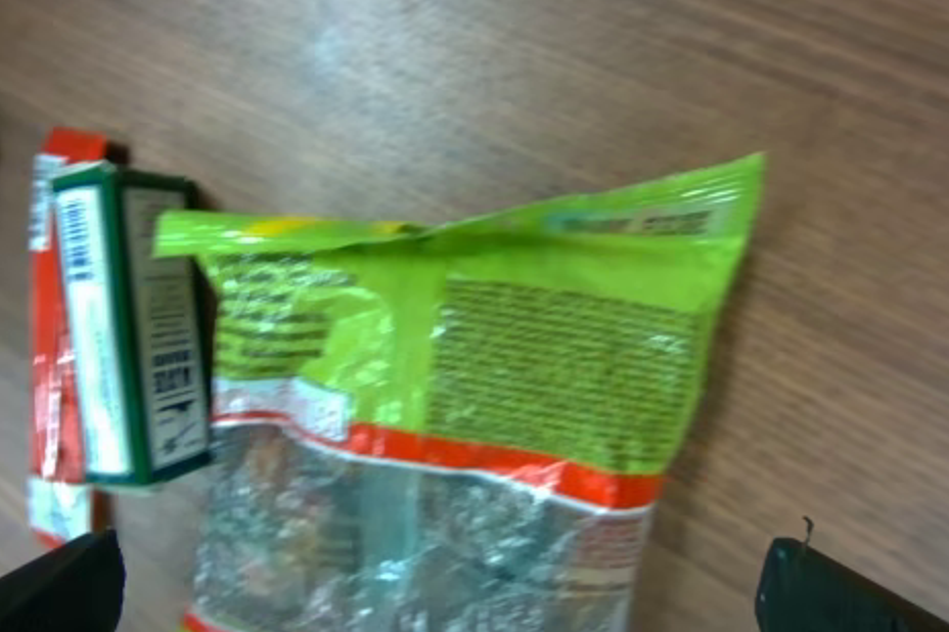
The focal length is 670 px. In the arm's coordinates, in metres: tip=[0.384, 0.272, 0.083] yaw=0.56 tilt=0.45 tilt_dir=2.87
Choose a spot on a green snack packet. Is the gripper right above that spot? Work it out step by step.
Green snack packet: at (461, 360)
Spot straight below the gripper: (521, 455)
Offset right in the image ≈ -0.014 m
Offset up in the image ≈ 0.022 m
Image right, in the arm's axes = (cos(yaw), sin(yaw)) = (cos(0.56), sin(0.56)) = (0.847, 0.531)
Image up, in the arm's axes = (-sin(yaw), cos(yaw)) = (-0.531, 0.847)
Move = offset right × image right + offset up × image up = -0.014 × (0.847, 0.531) + 0.022 × (-0.531, 0.847) = (-0.024, 0.011) m
Target = tip + move = (0.384, 0.272) + (-0.024, 0.011) = (0.360, 0.283) m
Length of the move = √((-0.024)² + 0.011²) = 0.026 m
Lined up (within 0.02 m)? 0.026 ≥ 0.02, so no
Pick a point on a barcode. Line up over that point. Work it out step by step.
Barcode: at (74, 244)
Spot straight below the gripper: (521, 455)
Offset right in the image ≈ -0.129 m
Offset up in the image ≈ 0.048 m
Image right, in the arm's axes = (cos(yaw), sin(yaw)) = (cos(0.56), sin(0.56)) = (0.847, 0.531)
Image up, in the arm's axes = (-sin(yaw), cos(yaw)) = (-0.531, 0.847)
Move = offset right × image right + offset up × image up = -0.129 × (0.847, 0.531) + 0.048 × (-0.531, 0.847) = (-0.135, -0.028) m
Target = tip + move = (0.384, 0.272) + (-0.135, -0.028) = (0.249, 0.244) m
Length of the move = √((-0.135)² + (-0.028)²) = 0.138 m
Lined up before the move (within 0.02 m)? 0.138 ≥ 0.02, so no
